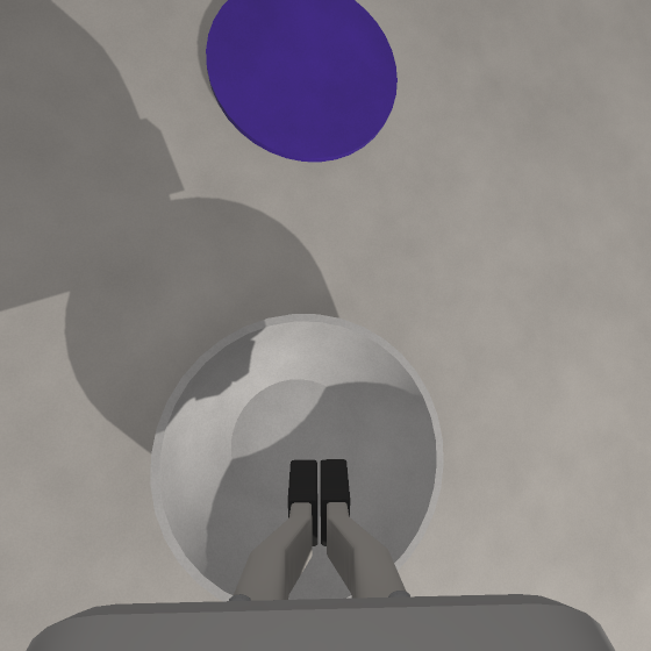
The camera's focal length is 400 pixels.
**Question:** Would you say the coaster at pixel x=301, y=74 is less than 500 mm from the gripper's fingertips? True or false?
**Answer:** True.

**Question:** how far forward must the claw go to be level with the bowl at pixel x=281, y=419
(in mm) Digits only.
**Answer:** 43

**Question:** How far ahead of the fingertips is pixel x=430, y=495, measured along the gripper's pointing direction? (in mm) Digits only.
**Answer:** 10

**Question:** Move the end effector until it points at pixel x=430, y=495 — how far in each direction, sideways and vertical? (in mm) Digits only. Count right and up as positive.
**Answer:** [+44, -20]

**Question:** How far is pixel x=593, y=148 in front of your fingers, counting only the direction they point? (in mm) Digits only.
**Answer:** 152

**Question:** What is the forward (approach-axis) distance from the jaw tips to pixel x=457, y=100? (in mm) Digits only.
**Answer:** 149

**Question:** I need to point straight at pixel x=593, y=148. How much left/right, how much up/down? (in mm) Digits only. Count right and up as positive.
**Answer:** [+164, +102]

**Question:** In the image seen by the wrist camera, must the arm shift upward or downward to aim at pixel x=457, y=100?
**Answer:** up

